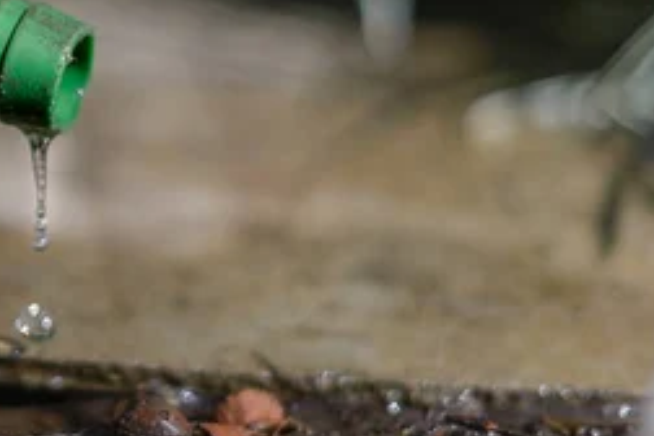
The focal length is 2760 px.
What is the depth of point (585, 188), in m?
0.537
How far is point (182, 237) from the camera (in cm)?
51.7
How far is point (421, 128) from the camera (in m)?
0.565
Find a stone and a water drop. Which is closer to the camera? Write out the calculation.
Stone: pixel (245, 221), depth ~ 52.4 cm
Water drop: pixel (40, 190), depth ~ 44.3 cm
Depths: 44.3 < 52.4
Closer to the camera: water drop
